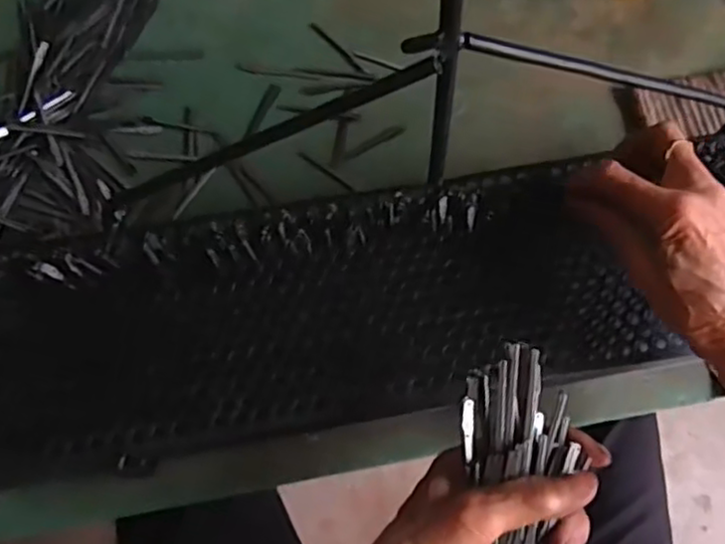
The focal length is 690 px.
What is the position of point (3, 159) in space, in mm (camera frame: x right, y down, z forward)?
(-268, -87, 533)

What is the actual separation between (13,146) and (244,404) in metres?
0.285

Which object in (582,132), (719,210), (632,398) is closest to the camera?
(719,210)

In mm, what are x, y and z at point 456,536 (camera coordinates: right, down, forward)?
(46, 124, 333)

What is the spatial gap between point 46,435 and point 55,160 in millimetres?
217

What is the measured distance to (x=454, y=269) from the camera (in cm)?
44.0

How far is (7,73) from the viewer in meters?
0.569

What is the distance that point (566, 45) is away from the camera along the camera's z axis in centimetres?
55.9

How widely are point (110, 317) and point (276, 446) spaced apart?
0.136 metres

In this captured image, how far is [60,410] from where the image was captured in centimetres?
42.5

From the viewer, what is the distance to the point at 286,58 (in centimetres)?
56.7

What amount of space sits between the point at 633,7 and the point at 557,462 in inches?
16.54

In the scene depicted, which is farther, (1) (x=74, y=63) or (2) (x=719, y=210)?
(1) (x=74, y=63)

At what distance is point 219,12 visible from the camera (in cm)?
57.3

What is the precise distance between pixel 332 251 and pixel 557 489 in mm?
197

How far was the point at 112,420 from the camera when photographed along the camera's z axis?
0.420m

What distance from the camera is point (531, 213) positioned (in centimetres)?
44.3

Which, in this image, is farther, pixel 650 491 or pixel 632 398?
pixel 650 491

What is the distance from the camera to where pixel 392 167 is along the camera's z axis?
535mm

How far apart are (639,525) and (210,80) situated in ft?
1.588

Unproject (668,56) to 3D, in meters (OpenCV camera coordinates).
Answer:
(0.263, -0.185, 0.558)

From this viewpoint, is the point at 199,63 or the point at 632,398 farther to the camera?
the point at 199,63

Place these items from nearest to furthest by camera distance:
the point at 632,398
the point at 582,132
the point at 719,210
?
the point at 719,210
the point at 632,398
the point at 582,132
